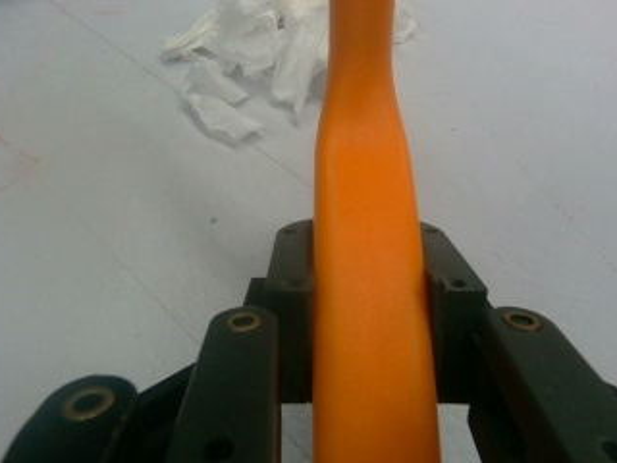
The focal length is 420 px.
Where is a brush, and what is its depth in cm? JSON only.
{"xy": [365, 240], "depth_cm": 8.6}
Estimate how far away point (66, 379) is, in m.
0.168
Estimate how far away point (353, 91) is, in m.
0.108
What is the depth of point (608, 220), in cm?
20.6
